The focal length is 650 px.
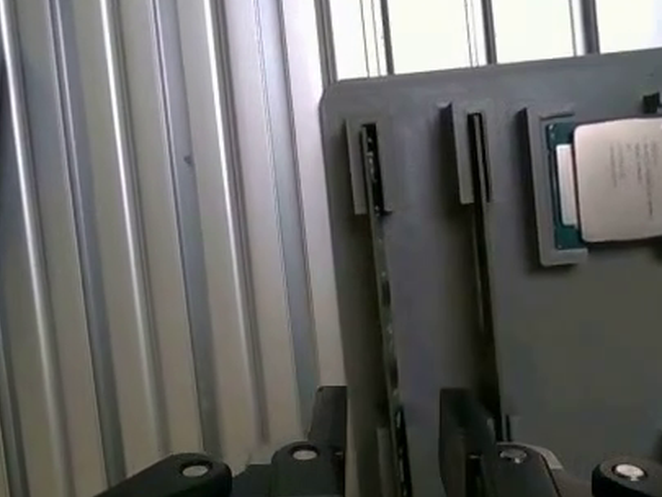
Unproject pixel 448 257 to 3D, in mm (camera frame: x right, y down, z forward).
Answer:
(44, 3, 240)

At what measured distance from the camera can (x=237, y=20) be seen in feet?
0.798

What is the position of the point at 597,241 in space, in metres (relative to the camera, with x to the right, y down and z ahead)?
(0.094, -0.003, 0.225)

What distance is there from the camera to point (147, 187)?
0.250 m

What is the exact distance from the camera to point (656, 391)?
0.793 ft

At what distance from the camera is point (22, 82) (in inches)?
9.75

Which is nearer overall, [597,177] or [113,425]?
[597,177]

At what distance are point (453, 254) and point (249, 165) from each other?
8.4 centimetres

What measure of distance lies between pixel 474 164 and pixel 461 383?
84 millimetres

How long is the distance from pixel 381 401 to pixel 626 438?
0.094 metres

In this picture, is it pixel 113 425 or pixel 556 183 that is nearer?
pixel 556 183

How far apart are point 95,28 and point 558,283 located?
0.659ft

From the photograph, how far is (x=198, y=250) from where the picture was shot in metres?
0.252

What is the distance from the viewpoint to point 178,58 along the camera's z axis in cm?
24.8

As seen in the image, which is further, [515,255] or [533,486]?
[515,255]

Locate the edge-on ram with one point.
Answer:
[386, 299]

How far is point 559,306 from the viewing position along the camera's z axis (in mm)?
240

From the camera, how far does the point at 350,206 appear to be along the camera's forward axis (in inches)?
9.60
